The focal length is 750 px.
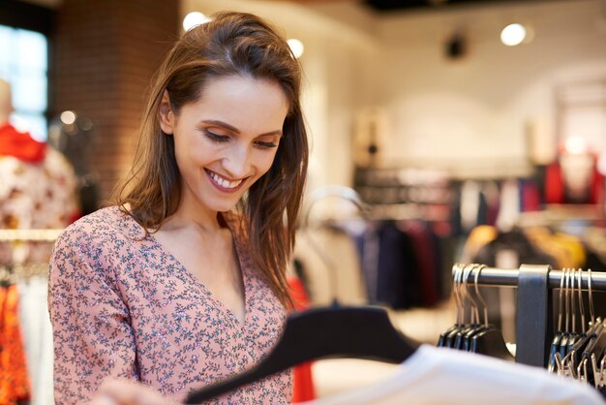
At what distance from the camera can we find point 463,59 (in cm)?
827

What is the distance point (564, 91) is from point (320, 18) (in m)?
2.61

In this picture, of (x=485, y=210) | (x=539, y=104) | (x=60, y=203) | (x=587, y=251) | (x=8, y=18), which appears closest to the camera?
(x=60, y=203)

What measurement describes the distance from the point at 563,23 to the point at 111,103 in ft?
15.5

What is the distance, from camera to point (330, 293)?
25.4ft

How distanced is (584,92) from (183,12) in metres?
4.06

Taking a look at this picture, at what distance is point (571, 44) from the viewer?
7672 mm

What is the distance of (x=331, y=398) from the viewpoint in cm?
83

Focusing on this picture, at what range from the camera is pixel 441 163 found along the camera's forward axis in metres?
8.23

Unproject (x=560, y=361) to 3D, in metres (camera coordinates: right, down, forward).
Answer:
(0.43, 0.26, 1.24)

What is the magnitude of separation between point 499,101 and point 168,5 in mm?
3798

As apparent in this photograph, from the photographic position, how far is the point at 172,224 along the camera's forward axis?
145 cm

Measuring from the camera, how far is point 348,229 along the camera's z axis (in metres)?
6.15

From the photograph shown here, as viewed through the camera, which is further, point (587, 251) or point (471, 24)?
point (471, 24)

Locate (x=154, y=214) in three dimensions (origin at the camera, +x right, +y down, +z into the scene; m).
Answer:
(-0.28, 0.02, 1.42)

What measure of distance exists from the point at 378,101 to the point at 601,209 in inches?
120

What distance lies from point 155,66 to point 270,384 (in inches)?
194

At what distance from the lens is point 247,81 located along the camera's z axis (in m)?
1.33

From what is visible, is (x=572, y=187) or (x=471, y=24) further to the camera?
(x=471, y=24)

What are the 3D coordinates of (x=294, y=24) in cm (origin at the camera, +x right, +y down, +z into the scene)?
(-8, -181, 764)

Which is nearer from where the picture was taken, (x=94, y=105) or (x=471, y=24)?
(x=94, y=105)

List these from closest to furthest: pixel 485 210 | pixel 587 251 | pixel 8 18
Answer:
pixel 587 251, pixel 8 18, pixel 485 210

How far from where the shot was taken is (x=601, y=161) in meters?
7.00
